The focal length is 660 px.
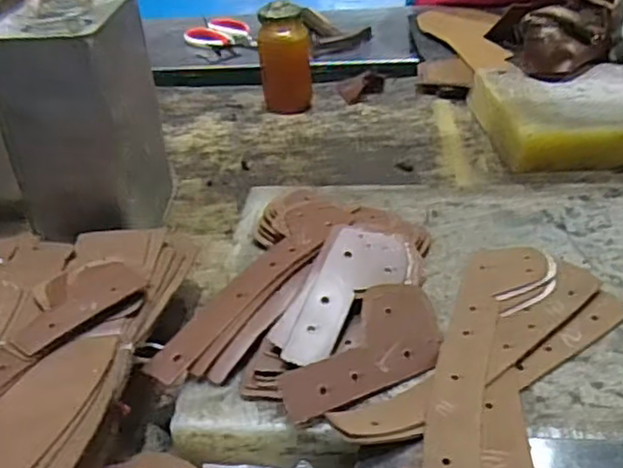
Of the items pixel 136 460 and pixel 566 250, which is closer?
pixel 136 460

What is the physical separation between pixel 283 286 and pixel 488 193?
245 millimetres

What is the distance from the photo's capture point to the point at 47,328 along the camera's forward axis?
1.468 ft

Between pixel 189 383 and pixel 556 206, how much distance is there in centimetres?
36.5

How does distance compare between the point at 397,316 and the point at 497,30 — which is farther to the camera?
the point at 497,30

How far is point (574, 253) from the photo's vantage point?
548mm

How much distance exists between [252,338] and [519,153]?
423mm

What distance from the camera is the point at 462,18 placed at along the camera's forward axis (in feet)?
3.389

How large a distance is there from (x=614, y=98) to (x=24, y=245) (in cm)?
67.0

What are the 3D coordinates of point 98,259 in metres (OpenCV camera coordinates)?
(-0.169, 0.020, 0.527)

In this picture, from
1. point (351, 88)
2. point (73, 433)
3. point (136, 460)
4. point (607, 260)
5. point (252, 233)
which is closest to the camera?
point (73, 433)

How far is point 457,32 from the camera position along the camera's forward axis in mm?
1010

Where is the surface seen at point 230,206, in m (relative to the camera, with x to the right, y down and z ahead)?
(-0.089, -0.031, 0.727)

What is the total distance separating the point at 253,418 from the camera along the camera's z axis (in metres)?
0.427

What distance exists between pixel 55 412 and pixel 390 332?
21.7 cm

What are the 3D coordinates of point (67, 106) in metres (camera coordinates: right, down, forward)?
(-0.206, -0.108, 0.560)

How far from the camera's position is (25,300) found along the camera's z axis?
49.5 centimetres

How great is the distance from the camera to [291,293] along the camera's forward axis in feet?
1.584

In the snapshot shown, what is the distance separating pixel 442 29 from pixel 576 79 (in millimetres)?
255

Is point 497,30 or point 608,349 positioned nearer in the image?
point 608,349

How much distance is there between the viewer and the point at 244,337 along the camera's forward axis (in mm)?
464

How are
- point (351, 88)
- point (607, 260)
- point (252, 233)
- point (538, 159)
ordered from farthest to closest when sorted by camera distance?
point (351, 88) > point (538, 159) > point (252, 233) > point (607, 260)

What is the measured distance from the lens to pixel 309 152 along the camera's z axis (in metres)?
0.825
